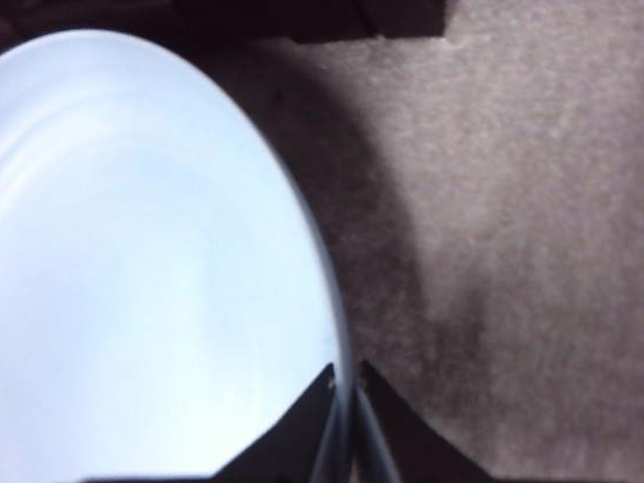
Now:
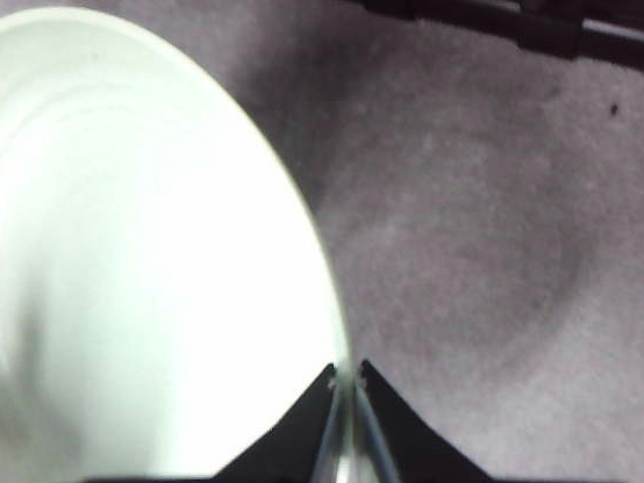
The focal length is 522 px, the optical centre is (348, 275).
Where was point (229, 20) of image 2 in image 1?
out of view
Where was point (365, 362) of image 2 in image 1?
on the gripper
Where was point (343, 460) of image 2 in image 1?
moved
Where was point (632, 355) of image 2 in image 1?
hidden
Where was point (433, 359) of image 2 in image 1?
out of view
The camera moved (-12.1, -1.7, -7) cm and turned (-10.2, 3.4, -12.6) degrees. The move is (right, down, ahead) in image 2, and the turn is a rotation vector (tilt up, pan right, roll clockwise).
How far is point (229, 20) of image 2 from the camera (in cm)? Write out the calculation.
Same point in image 1: out of view, so can't triangulate
Depth ≈ 28.0 cm
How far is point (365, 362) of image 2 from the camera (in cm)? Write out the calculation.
Same point in image 1: it moves with the camera, so can't triangulate
Depth ≈ 13.0 cm
